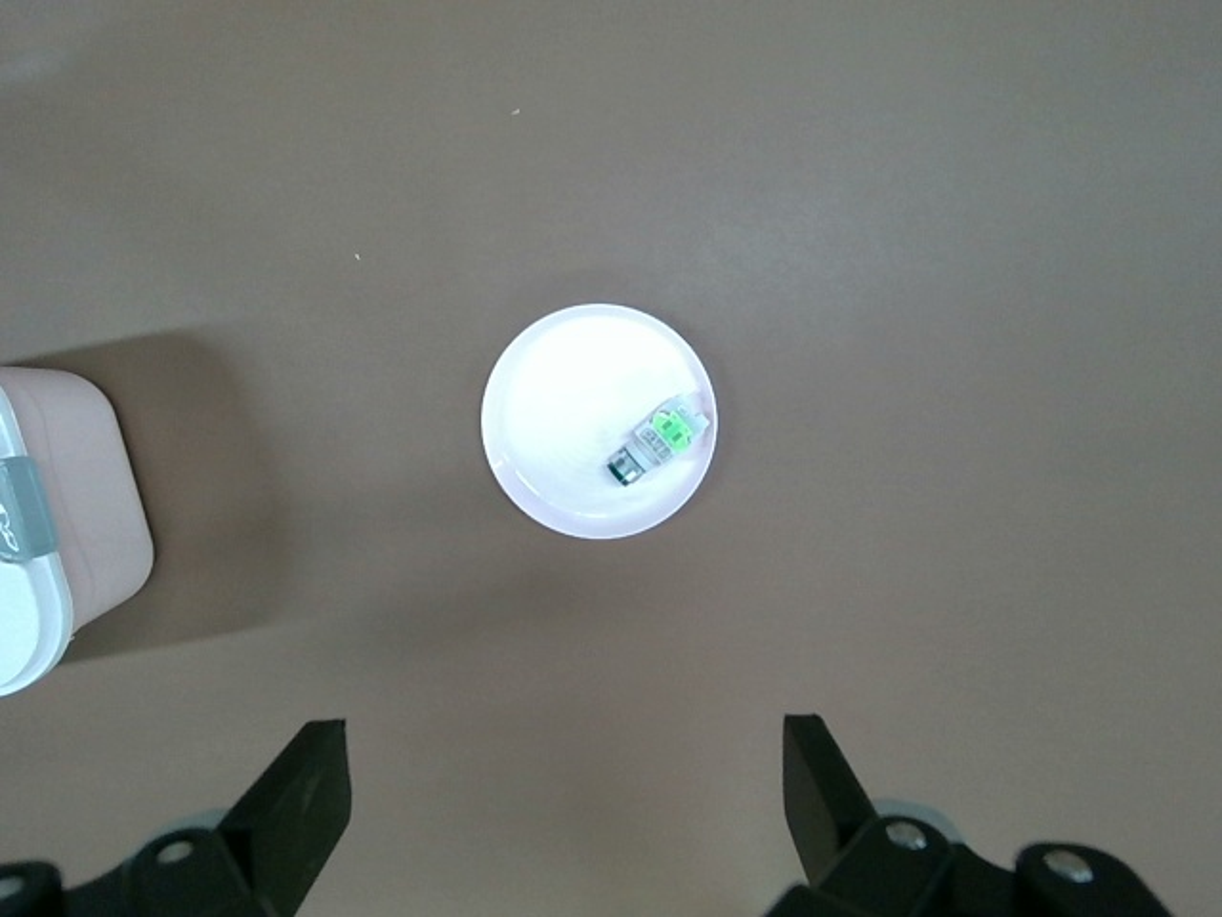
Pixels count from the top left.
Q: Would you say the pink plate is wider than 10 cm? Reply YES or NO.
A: YES
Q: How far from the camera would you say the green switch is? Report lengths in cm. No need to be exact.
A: About 57 cm
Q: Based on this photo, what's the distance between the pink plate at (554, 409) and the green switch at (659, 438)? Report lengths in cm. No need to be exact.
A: About 9 cm
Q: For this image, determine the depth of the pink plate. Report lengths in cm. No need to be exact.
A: About 59 cm
